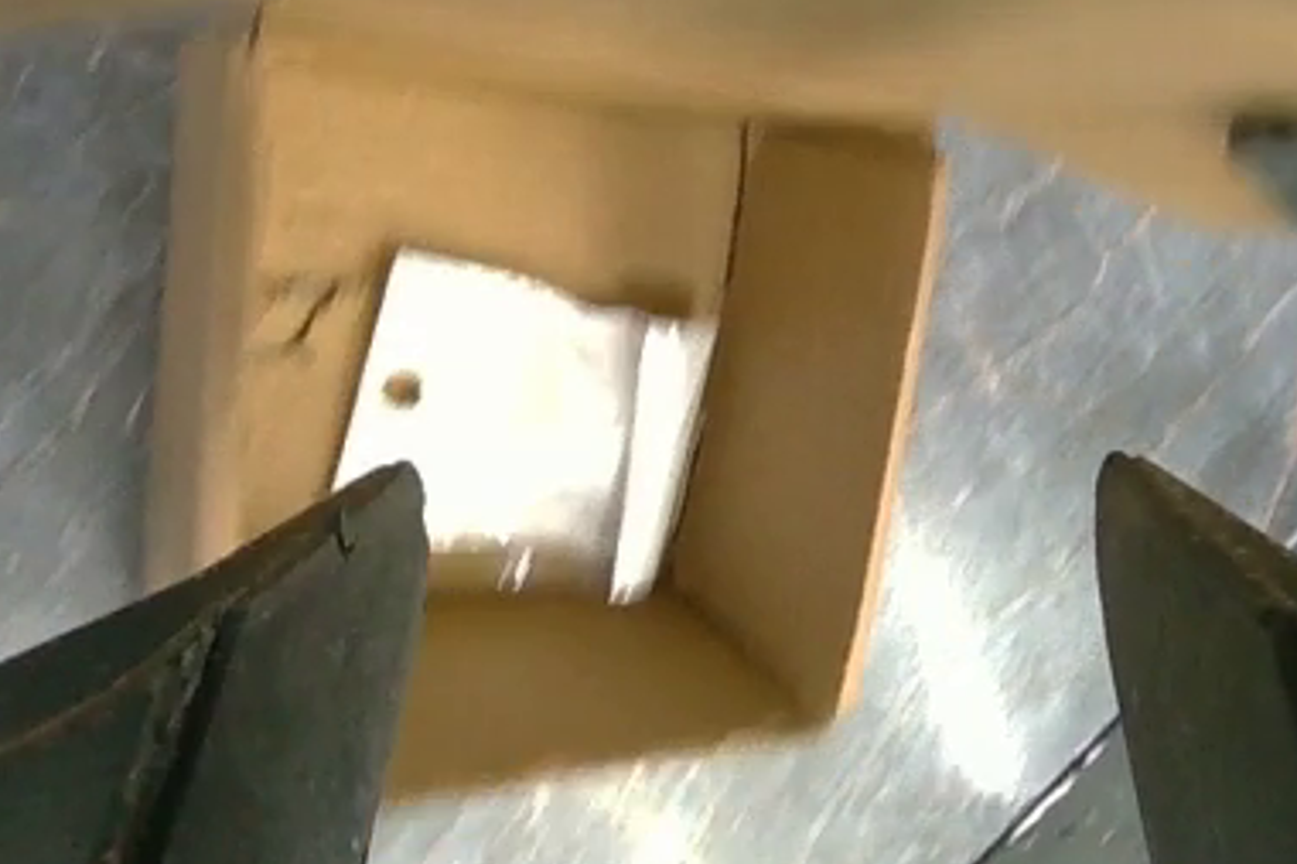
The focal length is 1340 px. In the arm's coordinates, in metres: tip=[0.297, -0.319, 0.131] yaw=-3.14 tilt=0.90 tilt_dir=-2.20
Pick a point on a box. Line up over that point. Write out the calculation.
Box: pixel (790, 230)
Where the gripper would land: (383, 335)
Gap right in the picture ≈ 0.073 m
Gap up in the picture ≈ 0.015 m
Picture right, in the arm's axes = (cos(yaw), sin(yaw)) = (cos(-3.14), sin(-3.14)) = (-1.000, -0.002)
Picture up, in the arm's axes = (-sin(yaw), cos(yaw)) = (0.002, -1.000)
Move = gap right · picture right + gap up · picture up = 0.073 · (-1.000, -0.002) + 0.015 · (0.002, -1.000) = (-0.073, -0.015) m
Goal = tip + move = (0.297, -0.319) + (-0.073, -0.015) = (0.224, -0.334) m
Distance to move = √((-0.073)² + (-0.015)²) = 0.075 m
Lined up before the move (within 0.02 m)? 0.075 ≥ 0.02, so no
